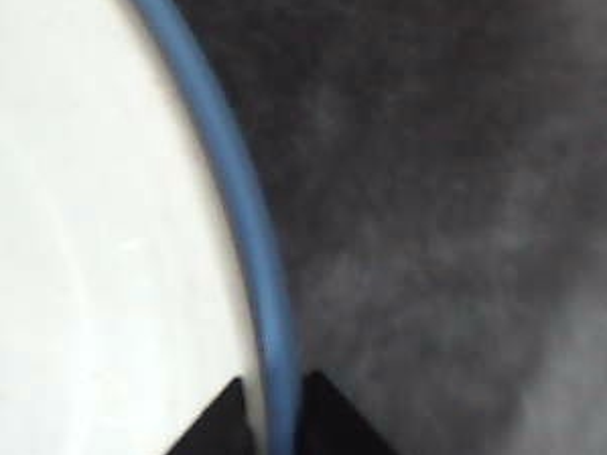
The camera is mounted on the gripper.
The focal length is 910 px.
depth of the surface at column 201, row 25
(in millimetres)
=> About 160 millimetres
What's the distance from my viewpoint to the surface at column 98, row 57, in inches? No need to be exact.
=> About 6 inches
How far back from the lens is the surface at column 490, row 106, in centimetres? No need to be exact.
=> About 14 centimetres
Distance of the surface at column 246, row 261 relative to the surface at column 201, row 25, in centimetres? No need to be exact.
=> About 5 centimetres
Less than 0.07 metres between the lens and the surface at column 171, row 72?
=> No
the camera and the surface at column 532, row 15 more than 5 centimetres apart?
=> Yes
